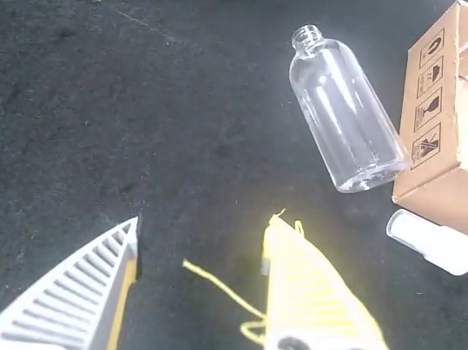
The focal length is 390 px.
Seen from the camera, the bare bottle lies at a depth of 22cm.
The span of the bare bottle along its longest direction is 11cm.
